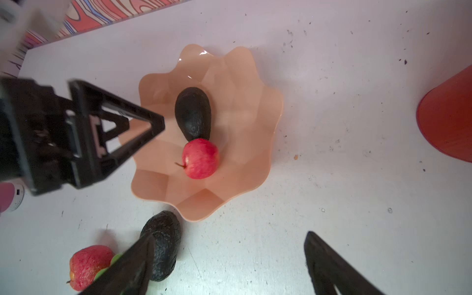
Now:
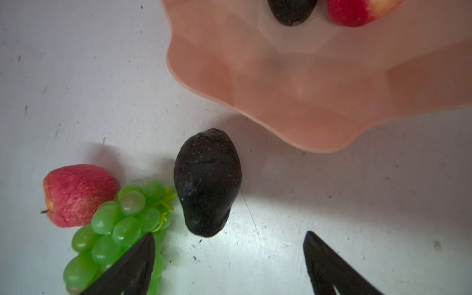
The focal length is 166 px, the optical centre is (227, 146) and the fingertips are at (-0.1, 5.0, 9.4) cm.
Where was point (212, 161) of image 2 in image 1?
[156, 232]
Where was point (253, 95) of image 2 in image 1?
[178, 191]
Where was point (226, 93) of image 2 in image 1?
[161, 195]
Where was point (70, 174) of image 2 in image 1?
[85, 253]
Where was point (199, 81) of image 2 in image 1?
[147, 194]
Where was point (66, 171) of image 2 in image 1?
[83, 251]
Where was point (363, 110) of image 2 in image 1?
[227, 191]
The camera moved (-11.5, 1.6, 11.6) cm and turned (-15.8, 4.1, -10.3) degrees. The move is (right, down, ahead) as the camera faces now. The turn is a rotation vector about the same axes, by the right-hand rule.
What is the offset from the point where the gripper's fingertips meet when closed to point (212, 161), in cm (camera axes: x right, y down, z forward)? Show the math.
Match in image 1: (156, 232)
Lens distortion: small
With the camera's turn undone = (156, 232) rotated by (15.8, -4.1, 10.3) degrees = (139, 168)
Disparity in x = 139 − 212 = -73 px
Pixels from centre = 139 − 227 = -88 px
Depth = (focal length × move right − pixels from centre × move ahead) / disparity = (166 × (-11.5) − (-88) × 11.6) / (-73) = (-1909 − (-1020.8)) / (-73) = -888.2 / (-73) = 12.2 cm
Right of the camera = (x − centre x) × depth / focal length = (212 − 227) × 12.2 / 166 = -1.1 cm
Down from the camera = (y − centre y) × depth / focal length = (161 − 146) × 12.2 / 166 = 1.1 cm
Offset = (right, down, depth) − fingertips = (-1.1, 1.1, 12.2) − (-0.1, 5.0, 9.4) = (-1.0, -3.9, 2.8) cm
Between the fingers? no
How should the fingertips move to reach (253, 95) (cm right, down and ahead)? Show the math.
Match in image 1: (178, 191)
Lens distortion: small
With the camera's turn undone = (178, 191) rotated by (15.8, -4.1, 10.3) degrees = (163, 134)
Disparity in x = 163 − 253 = -90 px
Pixels from centre = 163 − 227 = -64 px
Depth = (focal length × move right − pixels from centre × move ahead) / disparity = (166 × (-11.5) − (-64) × 11.6) / (-90) = (-1909 − (-742.4)) / (-90) = -1166.6 / (-90) = 13.0 cm
Right of the camera ≈ 2.1 cm
Down from the camera ≈ -3.8 cm
Offset = (right, down, depth) − fingertips = (2.1, -3.8, 13.0) − (-0.1, 5.0, 9.4) = (2.2, -8.8, 3.6) cm
Between the fingers? no
